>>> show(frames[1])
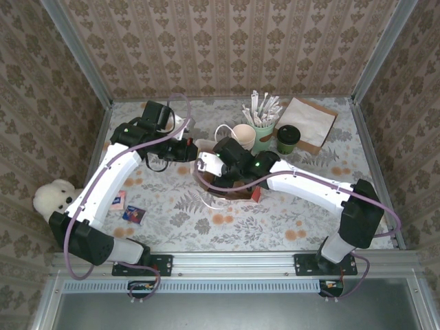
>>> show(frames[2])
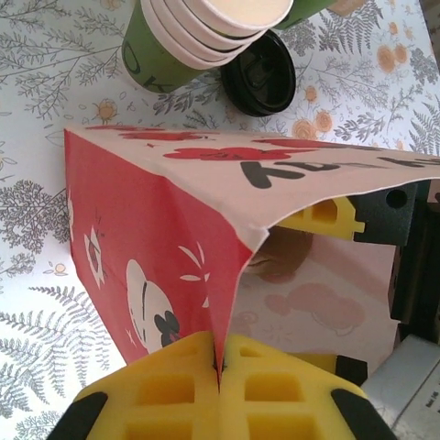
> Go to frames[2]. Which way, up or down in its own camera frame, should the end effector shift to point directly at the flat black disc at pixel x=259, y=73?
Up
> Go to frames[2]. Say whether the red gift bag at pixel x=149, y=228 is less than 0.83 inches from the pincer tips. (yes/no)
No
